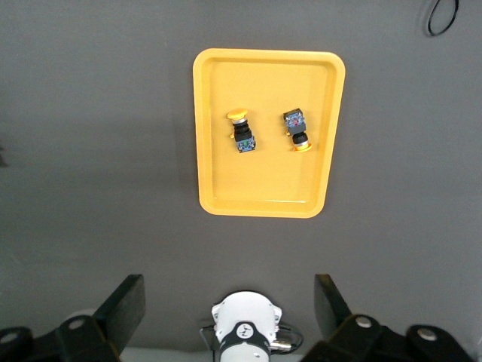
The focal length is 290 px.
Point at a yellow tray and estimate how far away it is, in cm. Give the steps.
Location: (272, 180)
Edge pixels: (264, 215), (269, 50)
Apparent size = √((269 - 264)² + (215 - 50)²) = 165 px
True size ≈ 32.9 cm
Distance = focal length · true size / apparent size = 290 · 32.9 / 165 = 57.8 cm
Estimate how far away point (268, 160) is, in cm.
60.8
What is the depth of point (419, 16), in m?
0.48
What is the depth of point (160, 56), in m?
0.53
